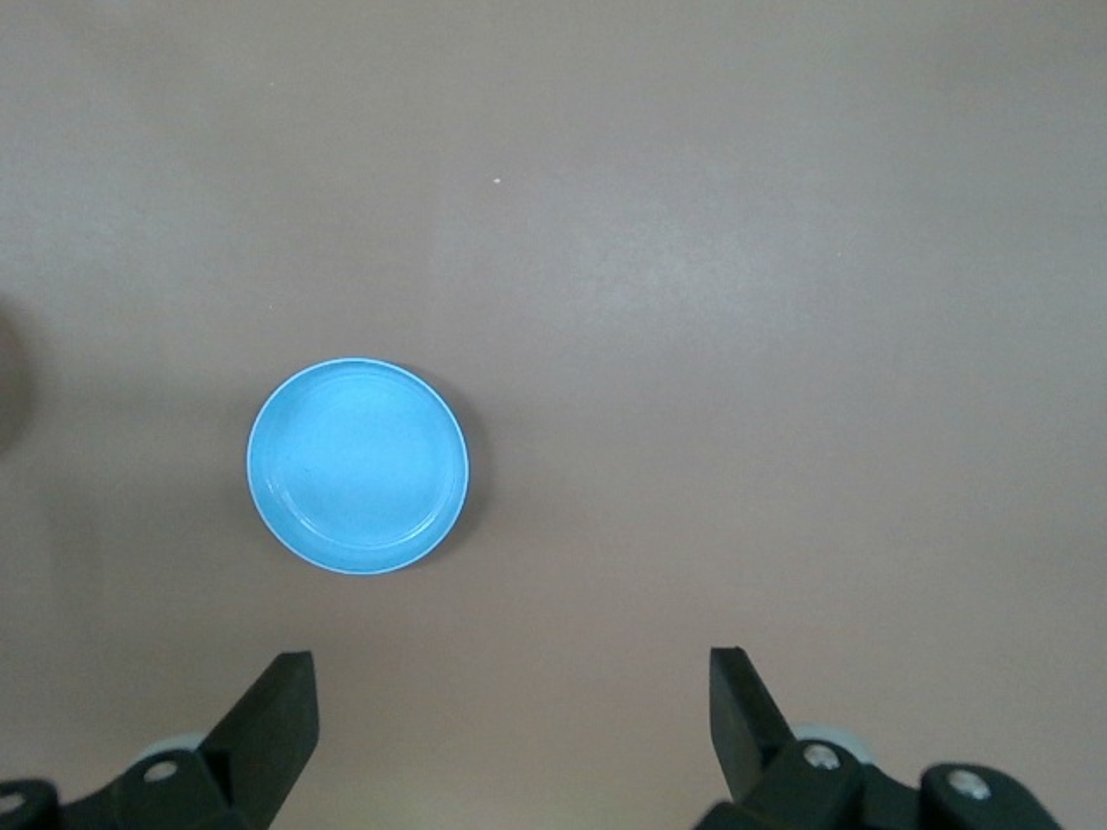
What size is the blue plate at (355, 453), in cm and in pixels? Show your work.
True size ≈ 19.6 cm
Opposite edges: (248, 466), (467, 466)
Size in pixels = 467 - 248 = 219 px
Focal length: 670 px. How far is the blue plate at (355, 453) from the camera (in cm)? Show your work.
Distance from the camera = focal length × true size / size in pixels = 670 × 19.6 / 219 = 60.0 cm
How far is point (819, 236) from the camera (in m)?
0.60
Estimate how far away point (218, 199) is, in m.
0.58
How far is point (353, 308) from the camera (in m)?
0.60
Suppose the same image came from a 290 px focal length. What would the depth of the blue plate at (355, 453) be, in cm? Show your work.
Distance from the camera = focal length × true size / size in pixels = 290 × 19.6 / 219 = 26.0 cm
